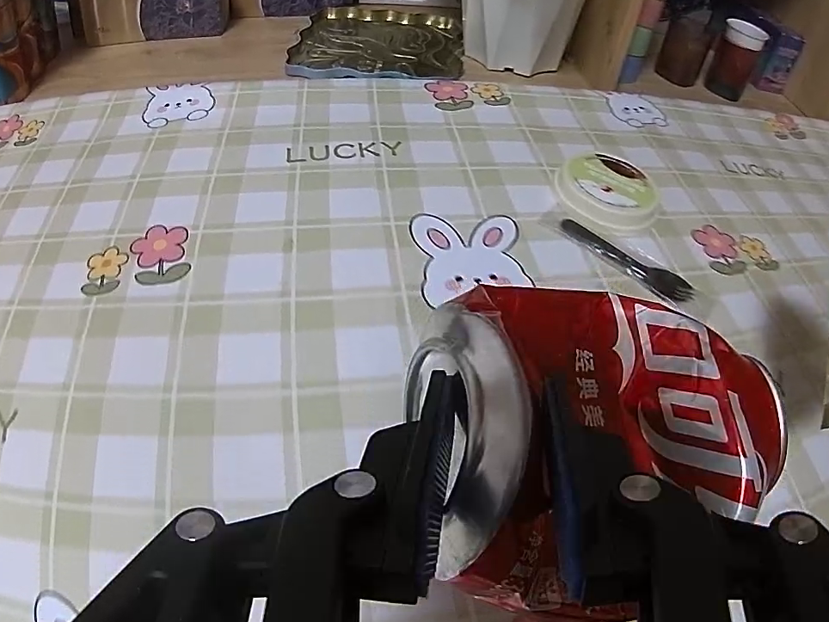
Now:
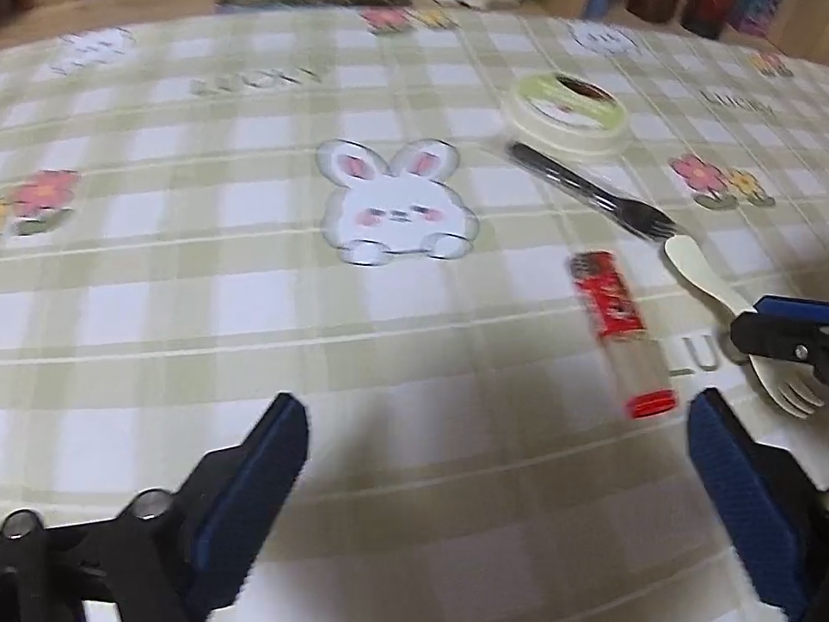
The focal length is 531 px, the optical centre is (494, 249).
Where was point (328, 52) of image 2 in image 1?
[401, 126]
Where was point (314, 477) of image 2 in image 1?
hidden
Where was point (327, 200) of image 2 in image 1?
[421, 267]
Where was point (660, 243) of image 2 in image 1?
[681, 306]
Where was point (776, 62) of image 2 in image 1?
[790, 124]
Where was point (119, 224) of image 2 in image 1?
[238, 281]
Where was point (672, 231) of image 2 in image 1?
[691, 295]
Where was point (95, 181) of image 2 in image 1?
[207, 239]
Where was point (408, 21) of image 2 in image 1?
[467, 95]
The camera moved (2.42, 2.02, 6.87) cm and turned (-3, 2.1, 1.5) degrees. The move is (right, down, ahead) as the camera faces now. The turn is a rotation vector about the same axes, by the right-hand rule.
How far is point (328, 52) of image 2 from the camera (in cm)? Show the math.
Same point in image 1: (401, 126)
Lens distortion: too large to triangulate
Depth by eye ≈ 35.8 cm
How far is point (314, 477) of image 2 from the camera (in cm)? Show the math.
Same point in image 1: hidden, so can't triangulate
Depth by eye ≈ 16.2 cm
